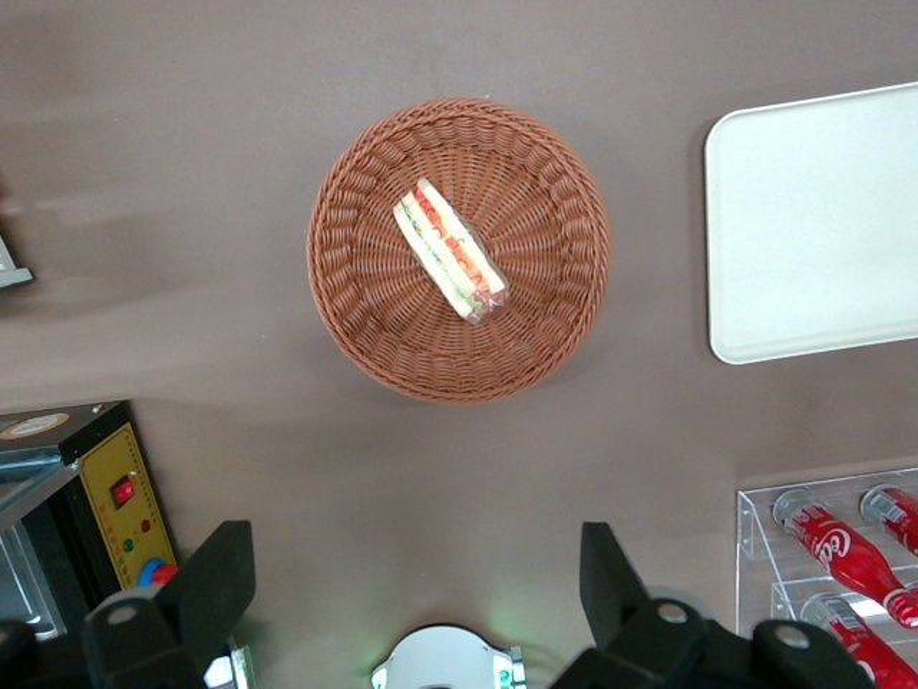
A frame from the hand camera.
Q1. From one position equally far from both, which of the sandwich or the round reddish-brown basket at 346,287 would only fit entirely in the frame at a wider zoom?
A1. the round reddish-brown basket

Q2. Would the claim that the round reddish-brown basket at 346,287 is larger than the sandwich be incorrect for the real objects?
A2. no

